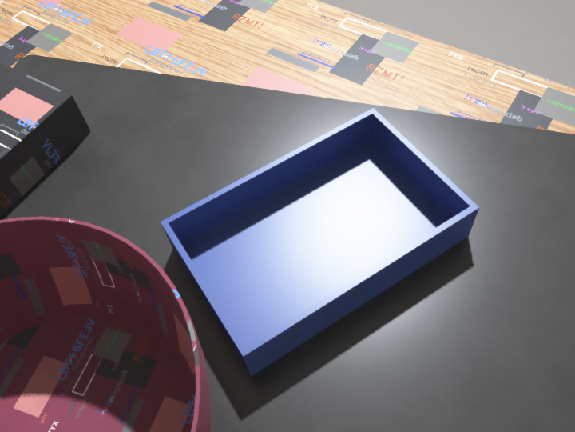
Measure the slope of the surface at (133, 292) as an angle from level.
78 degrees
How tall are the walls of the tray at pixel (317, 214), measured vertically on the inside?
3.6 cm
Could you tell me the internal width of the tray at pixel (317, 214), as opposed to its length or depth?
12.0 cm
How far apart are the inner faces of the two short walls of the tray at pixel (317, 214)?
19.7 cm
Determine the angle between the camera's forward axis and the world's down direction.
35 degrees
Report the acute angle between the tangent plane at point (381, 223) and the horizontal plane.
0 degrees
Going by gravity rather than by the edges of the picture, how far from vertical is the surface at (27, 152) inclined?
0 degrees
